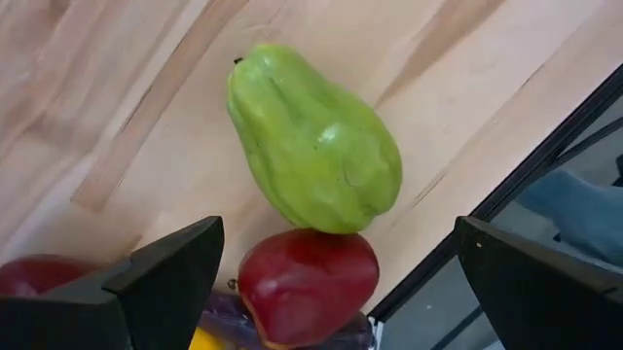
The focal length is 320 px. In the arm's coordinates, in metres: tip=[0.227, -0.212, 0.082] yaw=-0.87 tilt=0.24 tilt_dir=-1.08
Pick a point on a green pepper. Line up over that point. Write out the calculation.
Green pepper: at (311, 137)
Spot straight below the gripper: (315, 185)
Gap right in the image ≈ 0.000 m
Gap up in the image ≈ 0.022 m
Image right, in the arm's axes = (cos(yaw), sin(yaw)) = (cos(-0.87), sin(-0.87)) = (0.645, -0.764)
Image up, in the arm's axes = (-sin(yaw), cos(yaw)) = (0.764, 0.645)
Move = gap right * image right + gap up * image up = 0.000 * (0.645, -0.764) + 0.022 * (0.764, 0.645) = (0.017, 0.014) m
New position = tip + move = (0.227, -0.212) + (0.017, 0.014) = (0.244, -0.198) m
Length of the move = sqrt(0.017^2 + 0.014^2) = 0.022 m
Lined up to begin with (within 0.02 m)? 0.022 >= 0.02, so no
